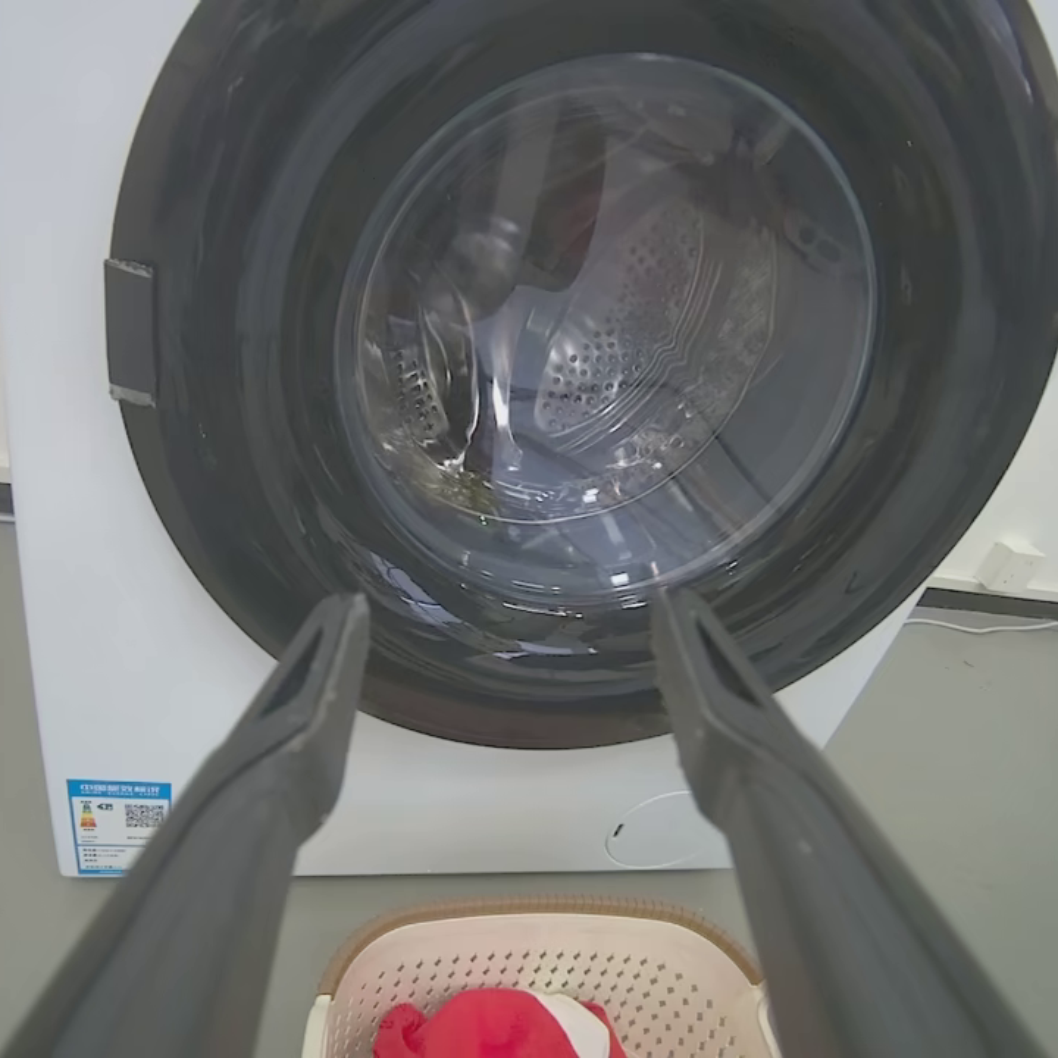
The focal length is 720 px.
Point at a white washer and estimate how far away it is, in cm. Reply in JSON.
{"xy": [394, 188], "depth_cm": 33.3}
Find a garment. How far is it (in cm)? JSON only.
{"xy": [557, 1023], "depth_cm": 46.7}
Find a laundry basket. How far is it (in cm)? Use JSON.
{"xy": [635, 957], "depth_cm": 50.1}
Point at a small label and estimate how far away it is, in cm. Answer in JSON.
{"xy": [119, 810], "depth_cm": 50.5}
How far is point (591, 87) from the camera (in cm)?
32.4
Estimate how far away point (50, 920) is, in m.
0.533
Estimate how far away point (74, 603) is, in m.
0.414
